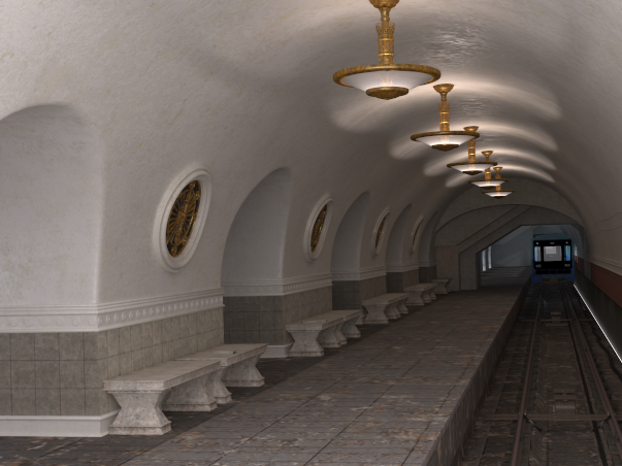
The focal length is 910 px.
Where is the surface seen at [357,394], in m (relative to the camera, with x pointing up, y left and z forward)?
(-1.85, -0.53, 10.48)

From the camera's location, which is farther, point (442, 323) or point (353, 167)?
point (442, 323)

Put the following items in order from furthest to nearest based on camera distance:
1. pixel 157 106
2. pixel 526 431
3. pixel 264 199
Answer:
pixel 264 199 → pixel 526 431 → pixel 157 106

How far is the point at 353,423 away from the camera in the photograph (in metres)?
8.75

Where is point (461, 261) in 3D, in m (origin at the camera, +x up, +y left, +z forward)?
(-1.08, -5.74, 34.57)

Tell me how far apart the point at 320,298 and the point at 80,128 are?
945 cm

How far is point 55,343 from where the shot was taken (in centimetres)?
877

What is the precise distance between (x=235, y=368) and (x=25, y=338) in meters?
3.28

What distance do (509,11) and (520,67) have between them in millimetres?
2644

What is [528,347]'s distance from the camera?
2261cm

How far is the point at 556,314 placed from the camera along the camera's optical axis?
103 feet

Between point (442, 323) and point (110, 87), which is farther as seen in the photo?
point (442, 323)

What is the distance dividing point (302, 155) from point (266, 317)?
9.23ft

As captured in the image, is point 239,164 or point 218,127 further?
point 239,164

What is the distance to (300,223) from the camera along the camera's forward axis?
594 inches

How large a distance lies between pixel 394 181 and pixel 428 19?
37.1 ft

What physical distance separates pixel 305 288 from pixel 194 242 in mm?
5402

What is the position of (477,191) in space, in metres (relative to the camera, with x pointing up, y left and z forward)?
(1.48, -5.87, 32.03)

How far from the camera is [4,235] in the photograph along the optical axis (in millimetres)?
8851

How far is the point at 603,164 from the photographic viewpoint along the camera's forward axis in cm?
1391

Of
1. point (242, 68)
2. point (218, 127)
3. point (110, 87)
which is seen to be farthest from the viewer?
point (218, 127)

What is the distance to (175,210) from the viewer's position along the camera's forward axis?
10.1m

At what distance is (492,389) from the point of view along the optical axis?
55.3ft
